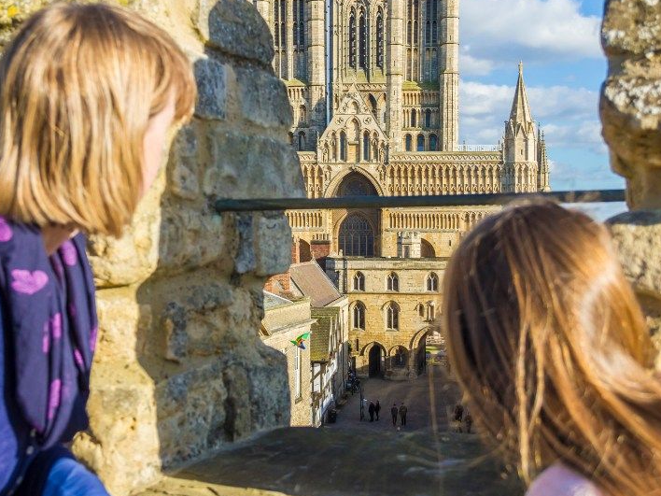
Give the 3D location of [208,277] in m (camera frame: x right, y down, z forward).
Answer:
(-0.36, 0.09, 2.45)

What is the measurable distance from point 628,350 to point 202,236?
4.68ft

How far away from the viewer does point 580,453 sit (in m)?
1.08

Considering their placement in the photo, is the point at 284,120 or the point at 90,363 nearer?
the point at 90,363

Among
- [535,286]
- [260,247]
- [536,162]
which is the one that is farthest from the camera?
[536,162]

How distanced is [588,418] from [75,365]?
84cm

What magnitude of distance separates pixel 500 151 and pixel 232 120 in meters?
50.5

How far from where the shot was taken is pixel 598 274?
111 cm

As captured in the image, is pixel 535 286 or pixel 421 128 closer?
pixel 535 286

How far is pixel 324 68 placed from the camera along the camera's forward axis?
56.1 metres

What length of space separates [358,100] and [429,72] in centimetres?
836

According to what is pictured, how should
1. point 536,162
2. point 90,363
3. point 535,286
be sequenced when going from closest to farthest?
point 535,286
point 90,363
point 536,162

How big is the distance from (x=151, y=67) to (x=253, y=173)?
1306 millimetres

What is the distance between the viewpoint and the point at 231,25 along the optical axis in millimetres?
2474

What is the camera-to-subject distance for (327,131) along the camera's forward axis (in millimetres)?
50927

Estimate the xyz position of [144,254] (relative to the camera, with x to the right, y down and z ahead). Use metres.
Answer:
(-0.47, 0.02, 2.07)

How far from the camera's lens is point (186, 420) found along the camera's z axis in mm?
2244

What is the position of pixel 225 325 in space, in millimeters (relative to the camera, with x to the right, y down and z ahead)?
(-315, 232, 2471)

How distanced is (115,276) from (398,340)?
1457 inches

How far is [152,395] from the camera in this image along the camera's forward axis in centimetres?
211

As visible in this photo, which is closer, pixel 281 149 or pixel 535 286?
pixel 535 286

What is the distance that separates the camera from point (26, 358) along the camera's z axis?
1.21 metres

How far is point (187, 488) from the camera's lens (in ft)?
6.70
